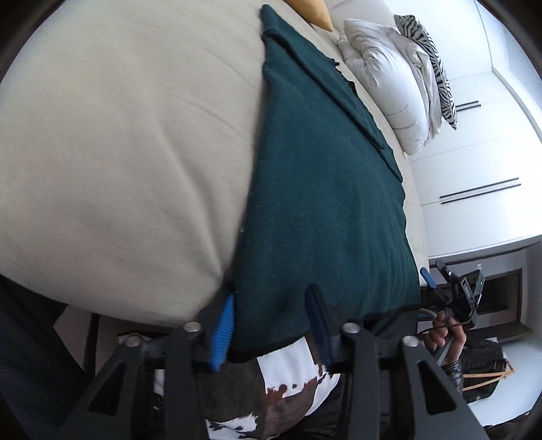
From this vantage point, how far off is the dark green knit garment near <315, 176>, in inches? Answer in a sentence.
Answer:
The z-distance from the camera to the dark green knit garment near <315, 176> is 6.3 in.
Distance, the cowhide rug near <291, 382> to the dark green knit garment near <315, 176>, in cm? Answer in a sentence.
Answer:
Going straight from the cowhide rug near <291, 382> to the dark green knit garment near <315, 176> covers 18.8 cm.
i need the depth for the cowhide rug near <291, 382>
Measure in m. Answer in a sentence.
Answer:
The cowhide rug near <291, 382> appears at a camera distance of 0.159 m.
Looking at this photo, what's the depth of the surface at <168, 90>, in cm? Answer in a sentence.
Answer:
The range from the camera to the surface at <168, 90> is 7.8 cm.
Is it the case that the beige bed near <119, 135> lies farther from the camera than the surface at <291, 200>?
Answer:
no
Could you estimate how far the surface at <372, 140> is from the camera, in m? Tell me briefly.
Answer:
The surface at <372, 140> is at a depth of 0.322 m.
